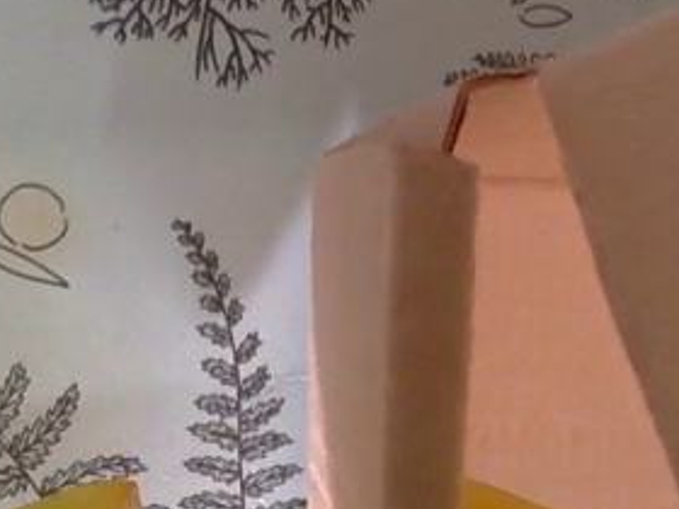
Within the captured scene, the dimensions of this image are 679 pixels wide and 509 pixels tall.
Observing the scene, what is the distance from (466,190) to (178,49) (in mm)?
48

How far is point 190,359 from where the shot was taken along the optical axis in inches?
4.13

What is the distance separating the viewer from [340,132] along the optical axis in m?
0.105

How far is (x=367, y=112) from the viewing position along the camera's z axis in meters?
0.106

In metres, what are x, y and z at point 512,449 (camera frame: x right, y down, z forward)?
(0.020, 0.022, 0.114)

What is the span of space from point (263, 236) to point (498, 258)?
0.027m

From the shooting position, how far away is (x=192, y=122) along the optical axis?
0.101 metres

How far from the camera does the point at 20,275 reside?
0.326 ft

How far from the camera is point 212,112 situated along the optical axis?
0.334 feet

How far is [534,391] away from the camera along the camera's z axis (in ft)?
0.369

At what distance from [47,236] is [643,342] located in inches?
2.38

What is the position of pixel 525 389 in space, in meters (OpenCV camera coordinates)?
(0.021, 0.015, 0.112)

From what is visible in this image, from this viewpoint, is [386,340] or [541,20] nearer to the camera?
[386,340]

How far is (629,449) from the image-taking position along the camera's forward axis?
0.114 metres

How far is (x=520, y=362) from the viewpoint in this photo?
0.112 metres

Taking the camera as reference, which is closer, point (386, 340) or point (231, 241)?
point (386, 340)

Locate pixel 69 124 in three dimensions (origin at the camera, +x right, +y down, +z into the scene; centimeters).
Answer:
(-2.9, -1.4, 9.8)

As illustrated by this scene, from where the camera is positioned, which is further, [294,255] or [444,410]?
[294,255]

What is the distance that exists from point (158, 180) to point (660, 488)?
6.8cm

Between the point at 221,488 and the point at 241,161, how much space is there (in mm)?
37

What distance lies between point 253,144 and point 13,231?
28mm
